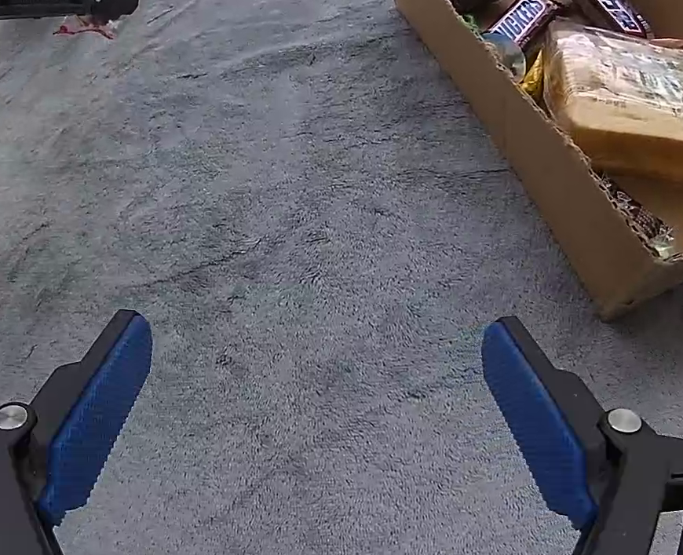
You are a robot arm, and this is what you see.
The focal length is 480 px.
Determine the distance from pixel (269, 243) to pixel (215, 515). [centimeters] Answer: Somewhere around 13.3cm.
Which sits further from the lens, pixel (81, 231) or pixel (501, 122)? Answer: I think pixel (81, 231).
Give me the range from the camera to pixel (374, 396). [centimeters] Answer: 20.2cm.
For this image, determine the depth of pixel (608, 222). [centimeters] Answer: 15.9cm or so.
Can you tell if pixel (215, 515) is closer to the camera than pixel (269, 243)? Yes or no? Answer: Yes
How long would a straight line from pixel (374, 396) to pixel (608, 222) be (centimeters)? Answer: Roughly 11.6cm in a straight line.
What's the distance from my viewpoint to pixel (399, 282) (centimeters)? Answer: The camera is 22.1cm from pixel (399, 282).
